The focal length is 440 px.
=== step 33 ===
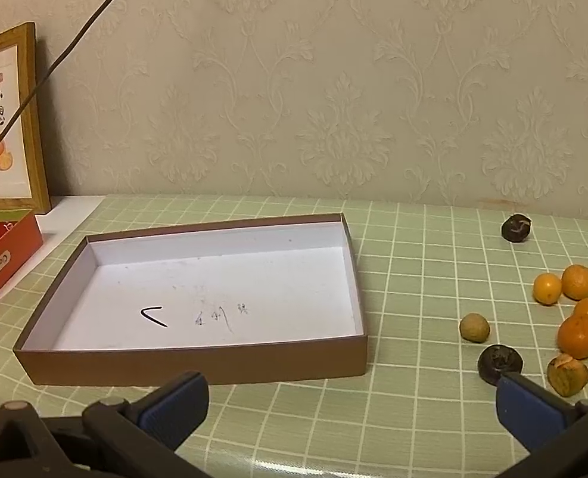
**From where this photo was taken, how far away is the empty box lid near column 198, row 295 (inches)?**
18.5 in

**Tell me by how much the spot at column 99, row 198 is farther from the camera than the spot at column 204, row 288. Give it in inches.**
10.2 in

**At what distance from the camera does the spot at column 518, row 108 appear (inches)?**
21.0 in

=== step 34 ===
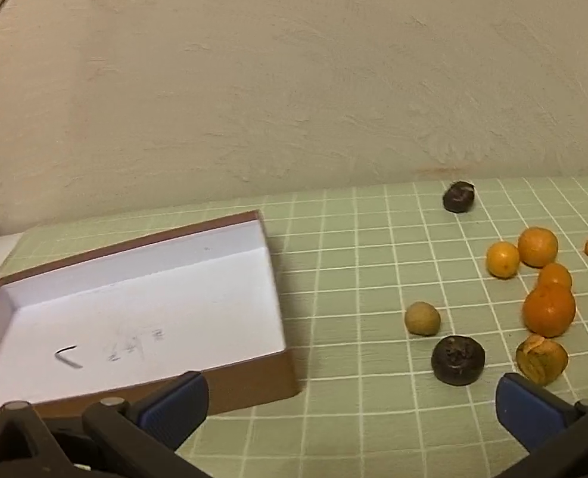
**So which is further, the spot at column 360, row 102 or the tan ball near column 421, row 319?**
the spot at column 360, row 102

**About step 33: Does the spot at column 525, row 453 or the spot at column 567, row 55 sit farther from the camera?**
the spot at column 567, row 55

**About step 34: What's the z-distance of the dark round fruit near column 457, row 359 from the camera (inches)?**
10.9 in

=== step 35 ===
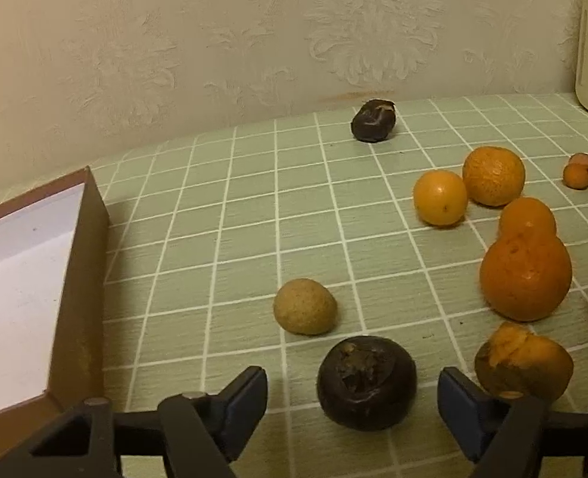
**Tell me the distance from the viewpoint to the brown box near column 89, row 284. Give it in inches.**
8.9 in

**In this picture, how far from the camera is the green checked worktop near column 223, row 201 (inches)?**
12.3 in

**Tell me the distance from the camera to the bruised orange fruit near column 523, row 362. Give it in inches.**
5.1 in

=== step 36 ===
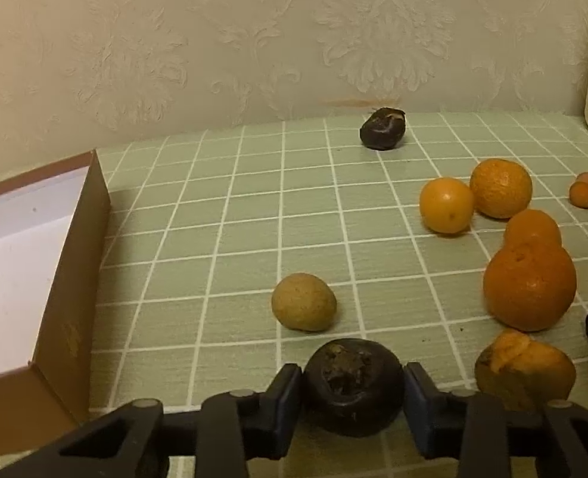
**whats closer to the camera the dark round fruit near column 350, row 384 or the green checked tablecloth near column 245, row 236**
the dark round fruit

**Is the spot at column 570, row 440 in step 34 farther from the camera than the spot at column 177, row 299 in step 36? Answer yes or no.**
no

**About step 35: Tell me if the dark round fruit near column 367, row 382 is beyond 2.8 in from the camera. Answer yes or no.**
yes

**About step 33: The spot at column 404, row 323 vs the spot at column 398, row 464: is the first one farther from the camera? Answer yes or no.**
yes

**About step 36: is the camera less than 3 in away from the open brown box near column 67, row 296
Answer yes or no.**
no

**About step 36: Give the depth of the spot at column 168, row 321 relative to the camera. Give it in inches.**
8.3 in

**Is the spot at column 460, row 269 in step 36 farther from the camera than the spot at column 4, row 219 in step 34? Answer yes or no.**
no

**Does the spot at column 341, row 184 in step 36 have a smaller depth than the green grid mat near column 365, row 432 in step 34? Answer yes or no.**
no

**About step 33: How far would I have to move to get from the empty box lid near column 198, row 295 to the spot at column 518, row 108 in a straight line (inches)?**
18.7 in

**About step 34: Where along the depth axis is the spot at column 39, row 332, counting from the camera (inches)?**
16.1 in

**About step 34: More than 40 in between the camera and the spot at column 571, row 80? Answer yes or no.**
no

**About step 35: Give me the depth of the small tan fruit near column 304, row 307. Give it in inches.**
7.4 in

